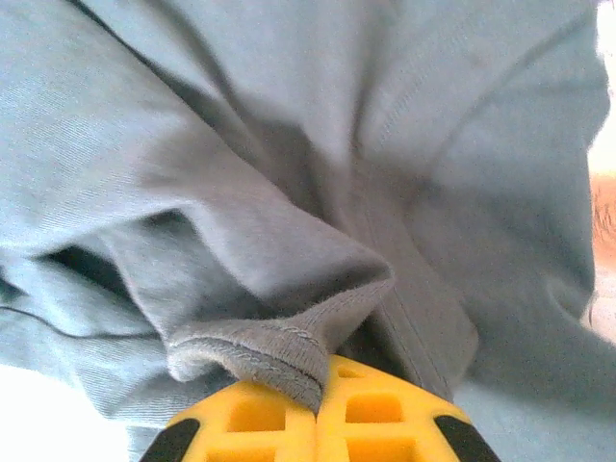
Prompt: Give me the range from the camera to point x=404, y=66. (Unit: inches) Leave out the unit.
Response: 5.9

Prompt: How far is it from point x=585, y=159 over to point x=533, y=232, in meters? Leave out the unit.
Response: 0.034

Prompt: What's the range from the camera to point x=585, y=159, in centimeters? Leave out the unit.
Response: 14.3

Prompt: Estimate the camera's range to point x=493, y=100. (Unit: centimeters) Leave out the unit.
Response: 15.0

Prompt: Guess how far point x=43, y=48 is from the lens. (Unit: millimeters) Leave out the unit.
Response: 142

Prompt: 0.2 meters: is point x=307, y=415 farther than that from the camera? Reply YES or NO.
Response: NO.

